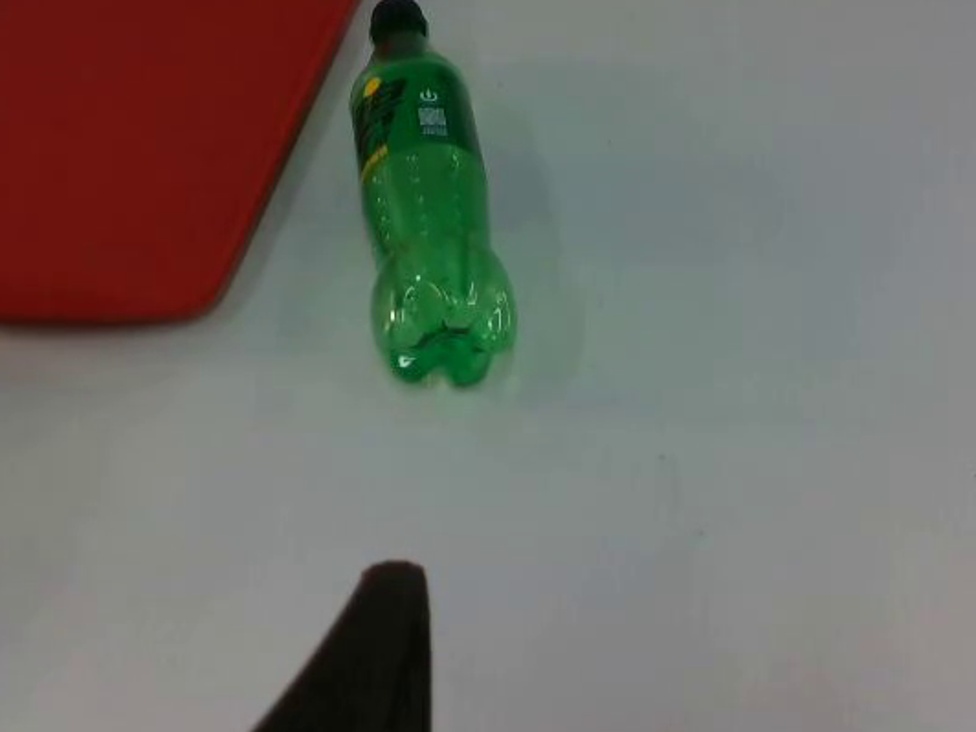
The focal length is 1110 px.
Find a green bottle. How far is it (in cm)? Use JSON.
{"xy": [444, 309], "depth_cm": 45.7}
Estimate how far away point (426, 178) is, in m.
0.491
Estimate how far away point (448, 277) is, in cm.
46.1
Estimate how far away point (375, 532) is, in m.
0.441
